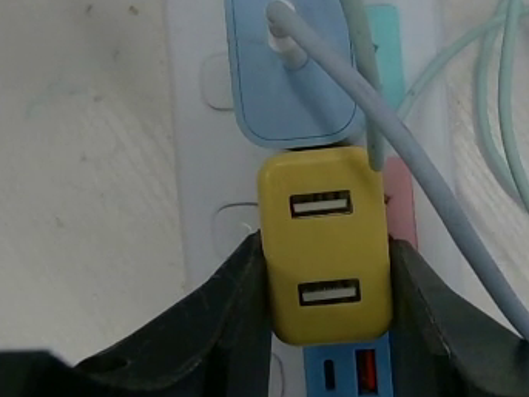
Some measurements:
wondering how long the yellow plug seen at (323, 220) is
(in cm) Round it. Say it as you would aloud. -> Four centimetres
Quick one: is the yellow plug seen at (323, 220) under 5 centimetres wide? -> Yep
